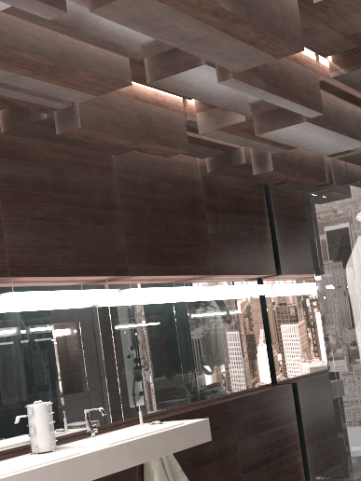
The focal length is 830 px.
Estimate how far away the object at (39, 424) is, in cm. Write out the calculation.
Endpoints: (38, 400), (44, 453)
True size ≈ 27.1 cm
Size in pixels = sqrt((44 - 38)^2 + (453 - 400)^2) = 53 px
Distance = focal length * true size / size in pixels = 830 * 27.1 / 53 = 424.4 cm
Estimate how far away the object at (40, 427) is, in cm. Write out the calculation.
Endpoints: (38, 400), (44, 452)
True size ≈ 26.9 cm
Size in pixels = sqrt((44 - 38)^2 + (452 - 400)^2) = 52 px
Distance = focal length * true size / size in pixels = 830 * 26.9 / 52 = 429.4 cm
